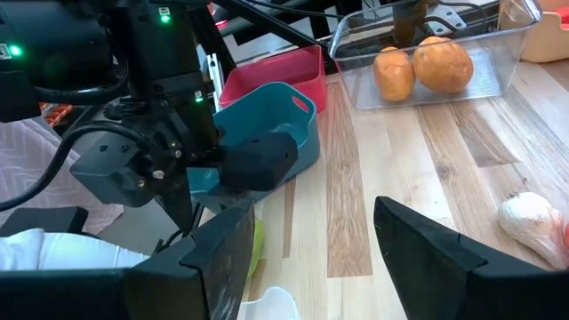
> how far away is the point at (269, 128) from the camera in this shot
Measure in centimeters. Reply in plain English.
The point at (269, 128) sits 50.2 centimeters from the camera.
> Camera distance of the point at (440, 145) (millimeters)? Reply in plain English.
From where the picture was taken, the point at (440, 145) is about 368 millimeters away.
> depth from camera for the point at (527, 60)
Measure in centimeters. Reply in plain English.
In this image, the depth of the point at (527, 60) is roughly 41.6 centimeters.
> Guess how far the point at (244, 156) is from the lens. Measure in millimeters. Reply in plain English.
From the lens, the point at (244, 156) is about 215 millimeters away.
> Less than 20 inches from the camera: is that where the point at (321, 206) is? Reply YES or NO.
YES
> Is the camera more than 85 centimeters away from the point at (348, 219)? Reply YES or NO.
NO
